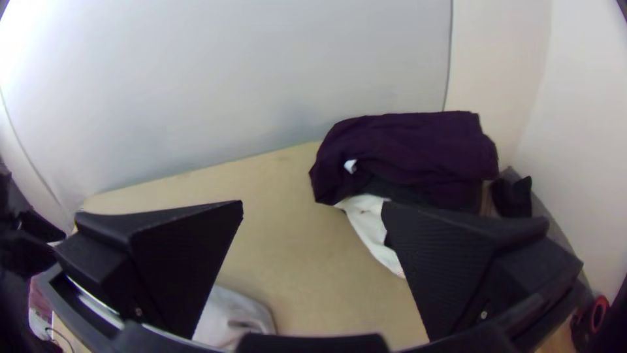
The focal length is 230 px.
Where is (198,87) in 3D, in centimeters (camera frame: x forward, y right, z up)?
(50.3, -29.4, 16.0)

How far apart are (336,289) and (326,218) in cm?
14.5

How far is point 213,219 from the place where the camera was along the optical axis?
0.257 ft

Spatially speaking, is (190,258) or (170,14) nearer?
(190,258)

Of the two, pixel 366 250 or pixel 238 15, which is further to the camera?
pixel 238 15

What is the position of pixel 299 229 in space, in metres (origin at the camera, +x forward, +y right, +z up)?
(0.410, -0.028, -0.151)

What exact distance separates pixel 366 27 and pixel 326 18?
0.11m

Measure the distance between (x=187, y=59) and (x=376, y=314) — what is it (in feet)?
2.13

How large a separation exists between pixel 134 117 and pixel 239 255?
0.49 m

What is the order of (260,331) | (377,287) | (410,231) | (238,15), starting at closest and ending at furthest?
(410,231)
(260,331)
(377,287)
(238,15)

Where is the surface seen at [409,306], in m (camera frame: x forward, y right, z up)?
(0.261, 0.146, -0.241)

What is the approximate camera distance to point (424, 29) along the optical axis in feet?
1.75

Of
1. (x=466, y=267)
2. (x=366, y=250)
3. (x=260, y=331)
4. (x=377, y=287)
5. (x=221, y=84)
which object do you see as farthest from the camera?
(x=221, y=84)

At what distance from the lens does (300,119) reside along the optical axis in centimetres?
63.0

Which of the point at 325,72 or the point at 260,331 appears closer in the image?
the point at 260,331

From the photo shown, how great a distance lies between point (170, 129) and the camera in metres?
0.55

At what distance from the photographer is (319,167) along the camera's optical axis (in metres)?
0.34

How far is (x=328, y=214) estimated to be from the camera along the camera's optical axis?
1.400 ft

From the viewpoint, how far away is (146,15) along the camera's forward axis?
350 mm

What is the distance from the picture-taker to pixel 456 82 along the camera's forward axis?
2.081 ft

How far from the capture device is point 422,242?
0.07 m

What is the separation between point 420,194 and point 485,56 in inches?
21.42

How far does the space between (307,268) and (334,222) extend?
10.5cm
